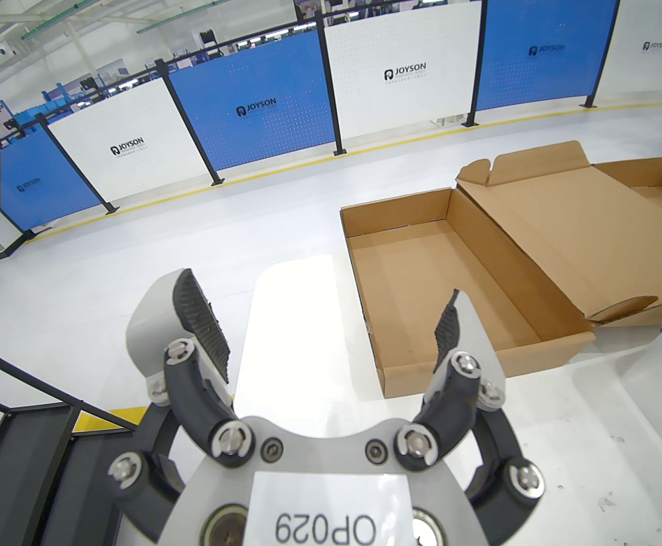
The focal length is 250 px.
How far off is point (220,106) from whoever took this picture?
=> I'd say 89.3 in.
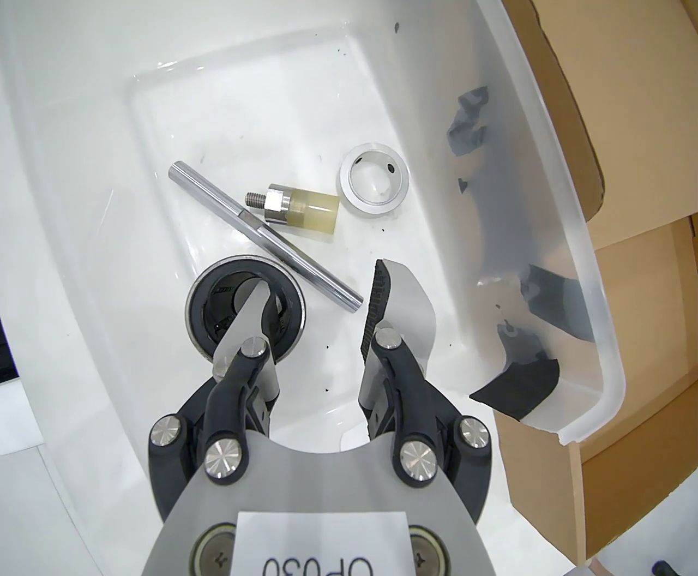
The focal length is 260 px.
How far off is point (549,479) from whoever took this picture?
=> I'd say 6.6 in.
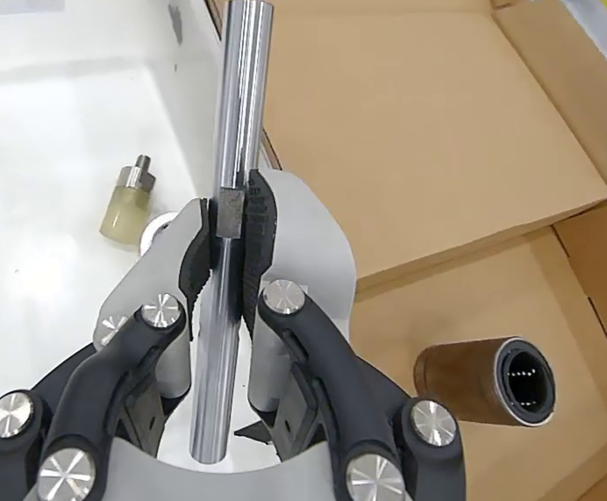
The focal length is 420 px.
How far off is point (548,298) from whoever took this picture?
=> I'd say 16.1 in.
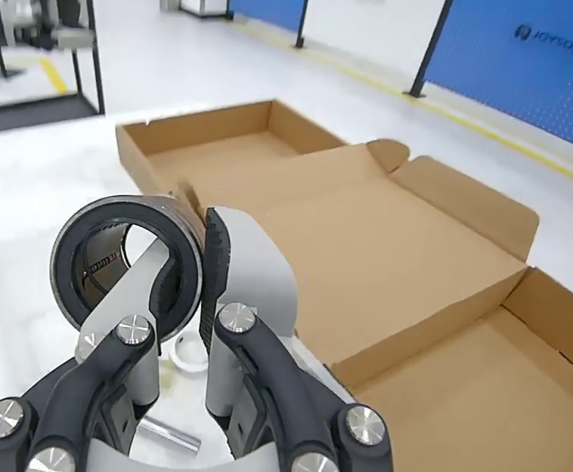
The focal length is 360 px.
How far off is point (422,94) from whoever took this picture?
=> I'd say 121.8 in.
